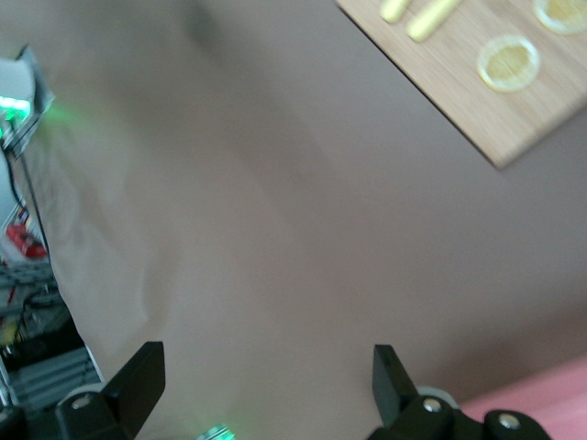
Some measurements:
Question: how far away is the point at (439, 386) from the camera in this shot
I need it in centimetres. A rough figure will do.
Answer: 46 cm.

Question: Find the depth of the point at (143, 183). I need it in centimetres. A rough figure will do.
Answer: 70 cm.

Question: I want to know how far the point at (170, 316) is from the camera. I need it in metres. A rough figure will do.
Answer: 0.68 m.

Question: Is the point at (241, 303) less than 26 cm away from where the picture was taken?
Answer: No.

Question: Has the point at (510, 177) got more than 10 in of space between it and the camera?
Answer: Yes.

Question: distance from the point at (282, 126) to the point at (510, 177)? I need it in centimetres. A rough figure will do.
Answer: 33 cm.

